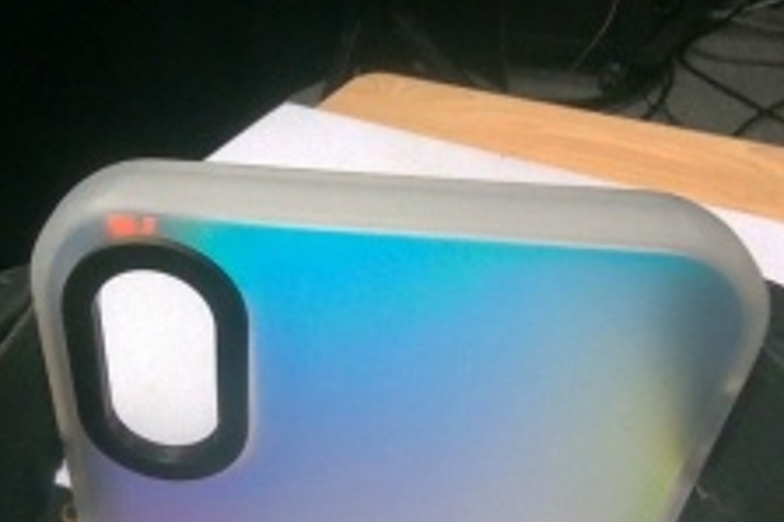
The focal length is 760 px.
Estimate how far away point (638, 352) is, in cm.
7.0
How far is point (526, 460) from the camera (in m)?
0.077
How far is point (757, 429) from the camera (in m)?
0.077
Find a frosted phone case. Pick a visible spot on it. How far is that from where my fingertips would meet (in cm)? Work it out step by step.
Where the fingertips would meet: at (349, 305), depth: about 11.2 cm
Frosted phone case: at (488, 338), depth: about 7.0 cm
Ahead = object depth - fingertip depth = 7.0 - 11.2 = -4.2 cm
Right of the fingertips: about 0.9 cm
Down from the fingertips: about 0.1 cm
Straight-line distance = sqrt(ahead^2 + right^2 + down^2) = sqrt((-4.2)^2 + 0.9^2 + 0.1^2) = 4.3 cm
